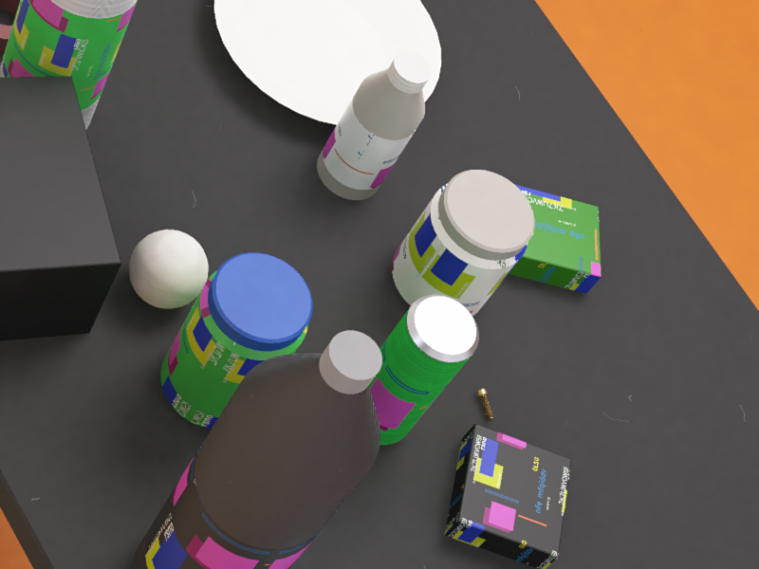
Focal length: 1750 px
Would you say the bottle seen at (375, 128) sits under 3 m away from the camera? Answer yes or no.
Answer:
yes
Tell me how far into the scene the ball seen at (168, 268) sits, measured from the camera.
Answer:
1.23 m
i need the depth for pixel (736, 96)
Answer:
2.88 m
